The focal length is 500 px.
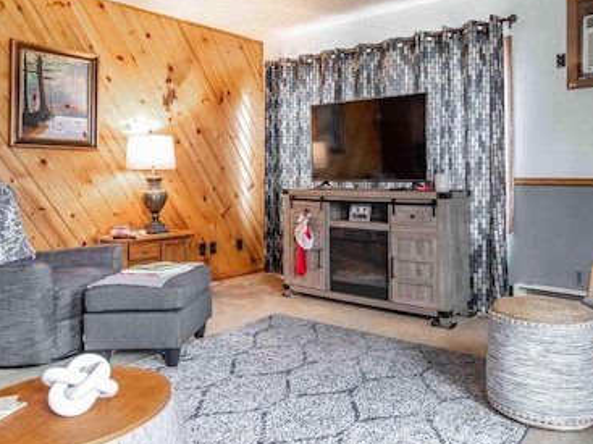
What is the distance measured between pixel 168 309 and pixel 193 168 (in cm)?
225

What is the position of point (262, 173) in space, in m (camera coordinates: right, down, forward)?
(-0.35, -0.54, 5.49)

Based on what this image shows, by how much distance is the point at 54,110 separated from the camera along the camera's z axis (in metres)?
4.00

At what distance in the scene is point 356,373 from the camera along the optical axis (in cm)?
267

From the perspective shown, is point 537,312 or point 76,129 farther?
point 76,129

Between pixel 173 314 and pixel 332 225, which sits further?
pixel 332 225

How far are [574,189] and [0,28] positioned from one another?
4.24 metres

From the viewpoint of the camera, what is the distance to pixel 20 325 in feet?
9.74

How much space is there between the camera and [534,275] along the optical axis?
356cm

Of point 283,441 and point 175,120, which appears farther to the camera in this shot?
point 175,120

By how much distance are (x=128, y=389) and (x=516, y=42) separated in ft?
11.1

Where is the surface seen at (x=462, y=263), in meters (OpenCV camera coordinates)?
(1.25, 0.31, 3.64)

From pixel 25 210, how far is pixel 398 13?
337cm

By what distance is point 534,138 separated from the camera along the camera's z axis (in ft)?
11.4

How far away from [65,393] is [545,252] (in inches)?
123

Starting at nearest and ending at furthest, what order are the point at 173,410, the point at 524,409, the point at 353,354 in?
1. the point at 173,410
2. the point at 524,409
3. the point at 353,354

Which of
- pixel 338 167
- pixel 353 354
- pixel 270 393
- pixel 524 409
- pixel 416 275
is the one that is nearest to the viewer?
pixel 524 409

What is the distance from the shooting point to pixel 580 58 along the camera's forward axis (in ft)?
10.5

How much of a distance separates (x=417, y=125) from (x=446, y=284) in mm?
1318

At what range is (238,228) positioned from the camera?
5.31 meters

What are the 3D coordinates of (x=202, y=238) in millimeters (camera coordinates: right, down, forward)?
(-877, 141, 5010)

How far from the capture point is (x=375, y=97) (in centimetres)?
426

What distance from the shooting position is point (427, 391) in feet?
7.93
